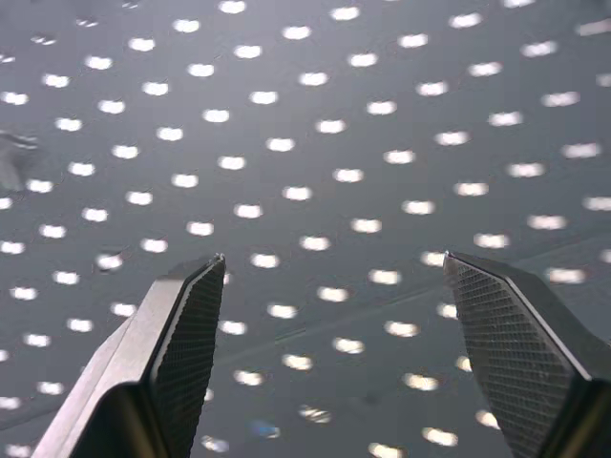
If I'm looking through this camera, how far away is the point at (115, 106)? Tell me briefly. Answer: About 170 mm.
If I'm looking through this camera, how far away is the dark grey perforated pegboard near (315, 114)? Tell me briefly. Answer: About 159 mm.
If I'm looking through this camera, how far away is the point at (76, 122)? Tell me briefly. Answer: About 171 mm.
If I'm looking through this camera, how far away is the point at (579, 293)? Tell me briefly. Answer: About 140 mm.
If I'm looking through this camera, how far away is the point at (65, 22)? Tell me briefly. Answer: About 176 mm.
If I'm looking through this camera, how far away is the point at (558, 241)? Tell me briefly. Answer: About 143 mm.
